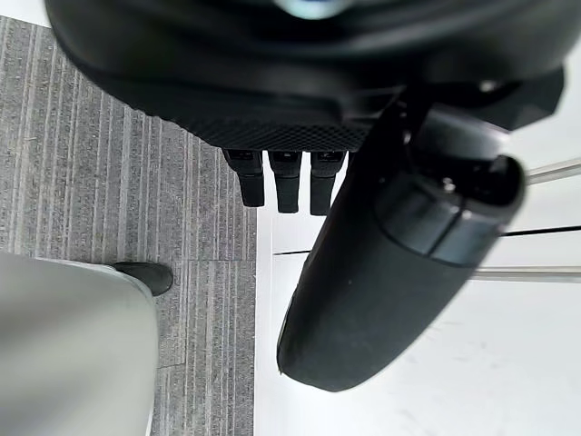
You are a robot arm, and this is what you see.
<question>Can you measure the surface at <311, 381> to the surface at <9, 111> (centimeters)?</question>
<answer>Approximately 70.0 cm.</answer>
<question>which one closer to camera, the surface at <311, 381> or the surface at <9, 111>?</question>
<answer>The surface at <311, 381>.</answer>
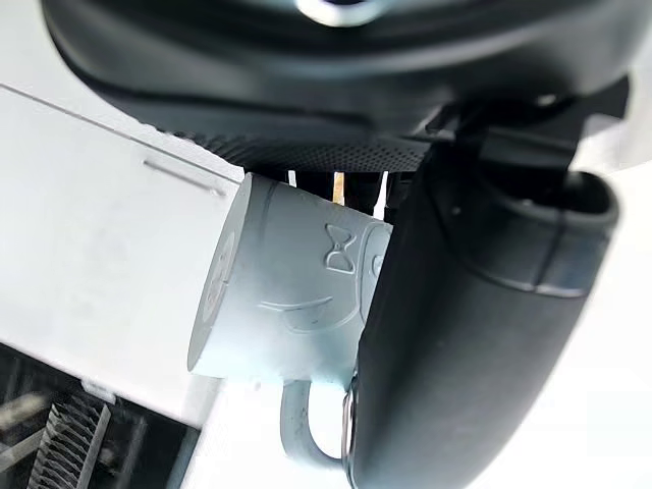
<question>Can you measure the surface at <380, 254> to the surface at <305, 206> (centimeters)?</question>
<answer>Approximately 2.9 cm.</answer>
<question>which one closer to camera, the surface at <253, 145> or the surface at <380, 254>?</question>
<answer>The surface at <253, 145>.</answer>
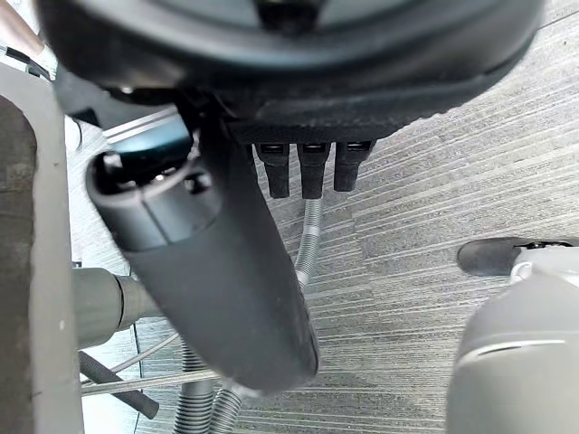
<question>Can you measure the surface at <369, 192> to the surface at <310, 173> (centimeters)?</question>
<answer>Approximately 48.3 cm.</answer>
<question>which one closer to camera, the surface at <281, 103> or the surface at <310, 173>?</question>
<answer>The surface at <281, 103>.</answer>
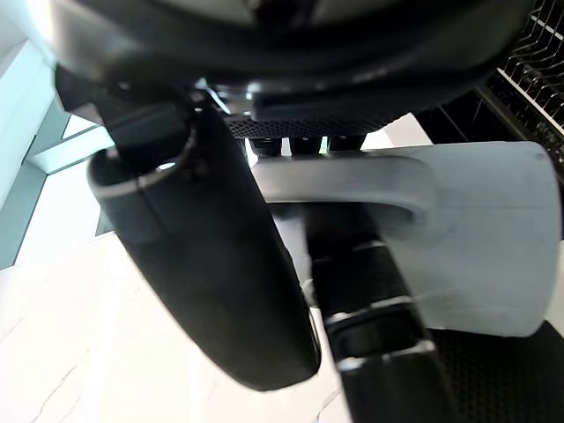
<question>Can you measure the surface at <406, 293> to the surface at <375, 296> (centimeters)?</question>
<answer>Approximately 1.0 cm.</answer>
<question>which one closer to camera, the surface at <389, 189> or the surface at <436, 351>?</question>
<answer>The surface at <436, 351>.</answer>
